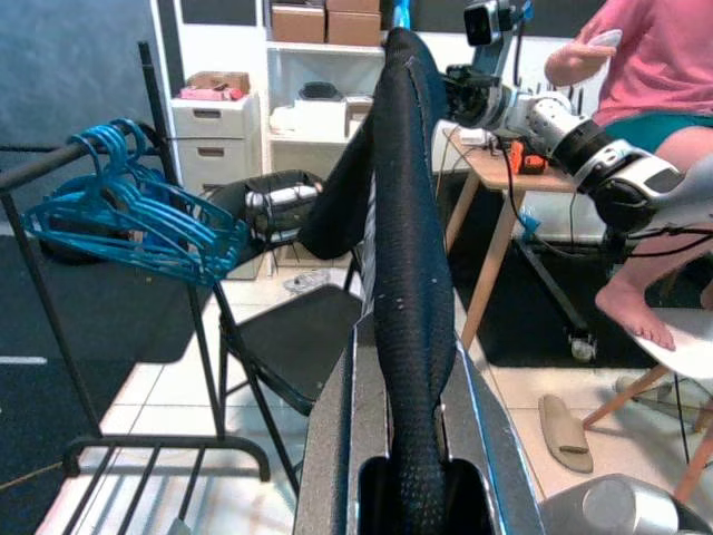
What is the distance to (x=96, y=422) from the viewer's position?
1.010 m

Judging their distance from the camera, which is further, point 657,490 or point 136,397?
point 136,397

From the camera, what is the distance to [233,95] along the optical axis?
1.746 metres

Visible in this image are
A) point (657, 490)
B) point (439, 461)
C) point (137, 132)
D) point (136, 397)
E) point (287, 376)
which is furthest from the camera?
point (136, 397)

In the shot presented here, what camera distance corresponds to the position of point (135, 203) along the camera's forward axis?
2.042 feet

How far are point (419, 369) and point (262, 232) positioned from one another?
0.925 m

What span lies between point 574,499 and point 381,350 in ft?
1.554

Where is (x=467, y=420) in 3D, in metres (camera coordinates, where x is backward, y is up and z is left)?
(-0.070, -0.024, -0.016)

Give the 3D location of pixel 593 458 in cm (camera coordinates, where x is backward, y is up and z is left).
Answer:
(-122.9, -52.0, -63.5)

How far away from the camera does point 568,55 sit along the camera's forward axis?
1067 millimetres

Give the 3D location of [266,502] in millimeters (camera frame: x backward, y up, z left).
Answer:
(-1090, -566, 228)

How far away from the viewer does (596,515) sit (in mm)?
408

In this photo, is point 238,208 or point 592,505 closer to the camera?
point 592,505

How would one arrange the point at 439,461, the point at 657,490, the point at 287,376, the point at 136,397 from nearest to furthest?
the point at 439,461 < the point at 657,490 < the point at 287,376 < the point at 136,397

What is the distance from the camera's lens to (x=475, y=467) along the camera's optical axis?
0.064 metres

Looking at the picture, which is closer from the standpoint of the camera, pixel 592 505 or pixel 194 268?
pixel 592 505

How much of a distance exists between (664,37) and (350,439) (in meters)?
1.293

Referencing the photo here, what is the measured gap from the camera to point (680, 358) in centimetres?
97.9

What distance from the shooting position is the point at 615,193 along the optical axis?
0.456 metres

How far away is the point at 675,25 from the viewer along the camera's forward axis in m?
0.998

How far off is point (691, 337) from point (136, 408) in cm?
147.8

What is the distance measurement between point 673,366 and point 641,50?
731mm

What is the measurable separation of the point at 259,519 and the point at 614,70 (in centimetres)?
140.0
